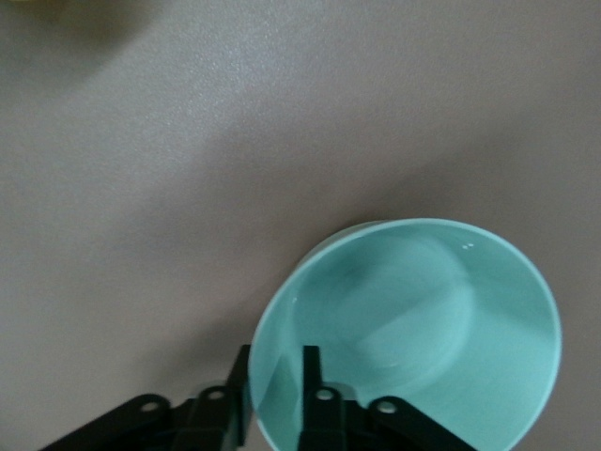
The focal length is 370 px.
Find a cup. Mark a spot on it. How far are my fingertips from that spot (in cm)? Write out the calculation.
Where the fingertips would meet: pixel (280, 367), depth ≈ 16.4 cm
Cup: pixel (426, 312), depth ≈ 16.7 cm
Ahead = object depth - fingertip depth = 16.7 - 16.4 = 0.3 cm
Right of the fingertips ≈ 6.7 cm
Down from the fingertips ≈ -2.4 cm
Total distance = √(ahead² + right² + down²) = √(0.3² + 6.7² + (-2.4)²) = 7.1 cm
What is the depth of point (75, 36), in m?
0.131
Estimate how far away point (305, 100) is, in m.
0.143
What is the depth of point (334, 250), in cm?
15.8
